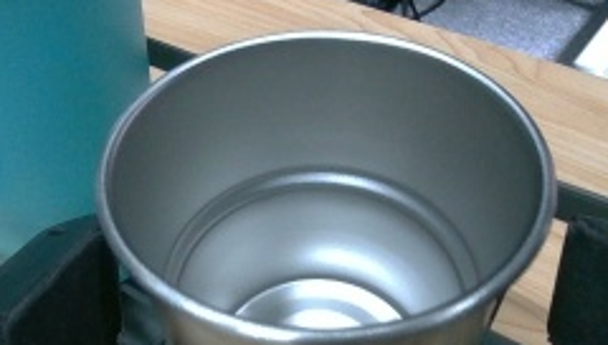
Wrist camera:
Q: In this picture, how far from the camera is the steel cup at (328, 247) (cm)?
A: 14.2
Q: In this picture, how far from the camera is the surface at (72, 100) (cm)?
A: 12.3
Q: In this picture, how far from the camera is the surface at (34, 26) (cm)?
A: 10.7
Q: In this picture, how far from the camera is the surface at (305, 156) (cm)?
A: 14.0
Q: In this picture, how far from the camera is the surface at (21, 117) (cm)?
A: 11.8
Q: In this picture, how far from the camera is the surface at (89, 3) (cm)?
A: 11.5
